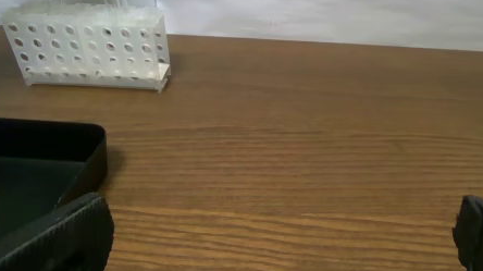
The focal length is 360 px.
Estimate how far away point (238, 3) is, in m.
0.591
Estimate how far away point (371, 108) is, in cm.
45.8
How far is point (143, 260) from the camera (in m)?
0.265
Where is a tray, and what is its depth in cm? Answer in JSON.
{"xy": [12, 139], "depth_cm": 33.6}
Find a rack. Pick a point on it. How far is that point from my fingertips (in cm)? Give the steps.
Where the fingertips would meet: pixel (283, 217), depth ≈ 9.9 cm
Rack: pixel (88, 48), depth ≈ 43.7 cm
Ahead = object depth − fingertip depth = 43.7 − 9.9 = 33.8 cm
Right of the fingertips ≈ -23.9 cm
Down from the fingertips ≈ -10.4 cm
Total distance = √(ahead² + right² + down²) = √(33.8² + (-23.9)² + (-10.4)²) = 42.7 cm
